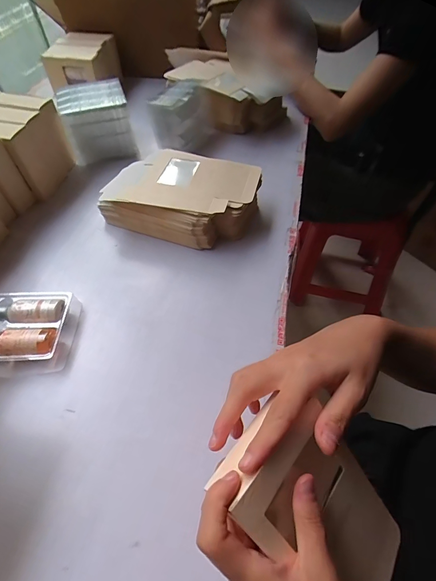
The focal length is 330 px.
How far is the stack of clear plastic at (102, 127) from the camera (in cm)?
55.8
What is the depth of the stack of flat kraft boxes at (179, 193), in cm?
46.3
